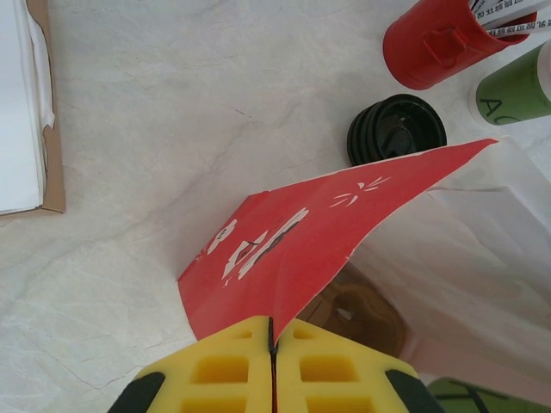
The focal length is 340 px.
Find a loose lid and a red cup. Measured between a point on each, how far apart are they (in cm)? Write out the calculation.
Loose lid: at (396, 129), depth: about 34.8 cm
Red cup: at (435, 39), depth: about 33.4 cm
Difference in the image plane: about 9.4 cm
Depth difference = 34.8 - 33.4 = 1.4 cm
Total distance = sqrt(difference in the image plane^2 + depth difference^2) = sqrt(9.4^2 + 1.4^2) = 9.5 cm
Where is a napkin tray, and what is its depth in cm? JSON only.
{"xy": [21, 103], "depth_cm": 23.6}
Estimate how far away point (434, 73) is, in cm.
37.1
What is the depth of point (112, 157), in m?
0.304
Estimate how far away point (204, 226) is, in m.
0.325
